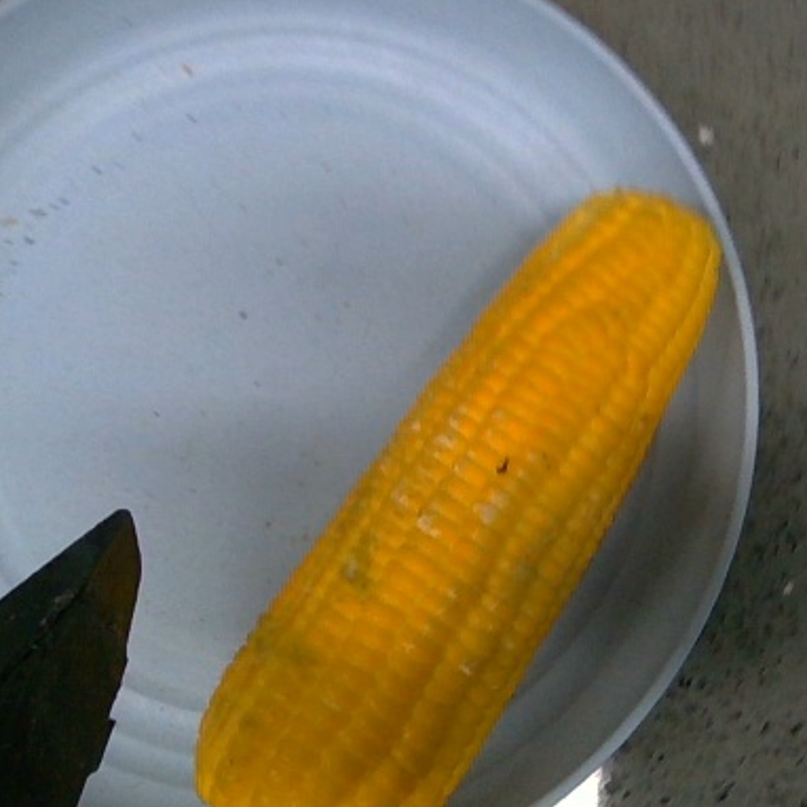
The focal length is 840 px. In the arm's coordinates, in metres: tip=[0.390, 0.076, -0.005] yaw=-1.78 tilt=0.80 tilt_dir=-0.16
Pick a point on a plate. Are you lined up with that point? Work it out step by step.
Plate: at (148, 254)
Where the gripper would land, going straight down: (452, 550)
Offset right in the picture ≈ -0.079 m
Offset up in the picture ≈ 0.075 m
Picture right, in the arm's axes = (cos(yaw), sin(yaw)) = (cos(-1.78), sin(-1.78)) = (-0.208, -0.978)
Picture up, in the arm's axes = (-sin(yaw), cos(yaw)) = (0.978, -0.208)
Move = offset right · picture right + offset up · picture up = -0.079 · (-0.208, -0.978) + 0.075 · (0.978, -0.208) = (0.090, 0.062) m
Goal = tip + move = (0.390, 0.076) + (0.090, 0.062) = (0.480, 0.138) m
Distance to move = √(0.090² + 0.062²) = 0.109 m
Lined up (within 0.02 m)? 0.109 ≥ 0.02, so no
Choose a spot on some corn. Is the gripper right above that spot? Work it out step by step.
Corn: at (360, 702)
Where the gripper would land, going straight down: (452, 550)
Offset right in the picture ≈ -0.017 m
Offset up in the picture ≈ -0.027 m
Picture right, in the arm's axes = (cos(yaw), sin(yaw)) = (cos(-1.78), sin(-1.78)) = (-0.208, -0.978)
Picture up, in the arm's axes = (-sin(yaw), cos(yaw)) = (0.978, -0.208)
Move = offset right · picture right + offset up · picture up = -0.017 · (-0.208, -0.978) + (-0.027) · (0.978, -0.208) = (-0.023, 0.022) m
Goal = tip + move = (0.390, 0.076) + (-0.023, 0.022) = (0.367, 0.098) m
Distance to move = √((-0.023)² + 0.022²) = 0.032 m
Lined up (within 0.02 m)? 0.032 ≥ 0.02, so no
